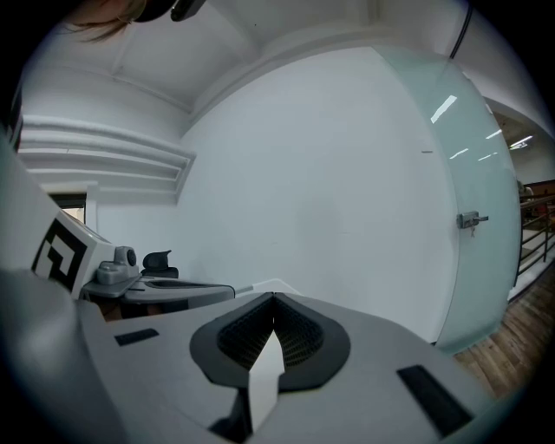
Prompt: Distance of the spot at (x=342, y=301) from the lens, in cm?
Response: 69.9 centimeters

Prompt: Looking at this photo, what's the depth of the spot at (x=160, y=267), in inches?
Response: 32.6 inches

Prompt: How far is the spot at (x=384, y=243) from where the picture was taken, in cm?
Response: 59.2 centimeters

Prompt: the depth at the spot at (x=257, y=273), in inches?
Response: 37.2 inches

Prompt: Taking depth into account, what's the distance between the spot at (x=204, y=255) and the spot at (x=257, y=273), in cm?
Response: 62.1 centimeters

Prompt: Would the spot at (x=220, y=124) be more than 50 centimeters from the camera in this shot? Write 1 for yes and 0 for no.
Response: 1

